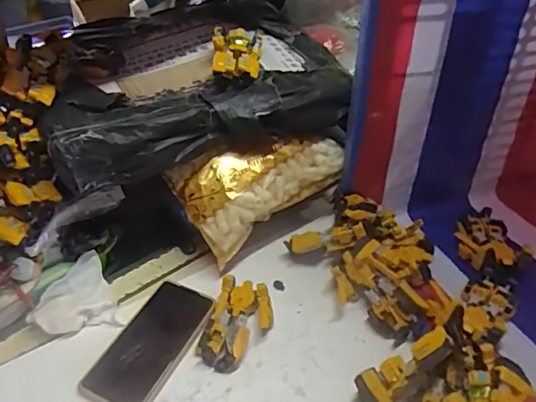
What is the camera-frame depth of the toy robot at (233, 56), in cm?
62.3
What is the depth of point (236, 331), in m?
0.542
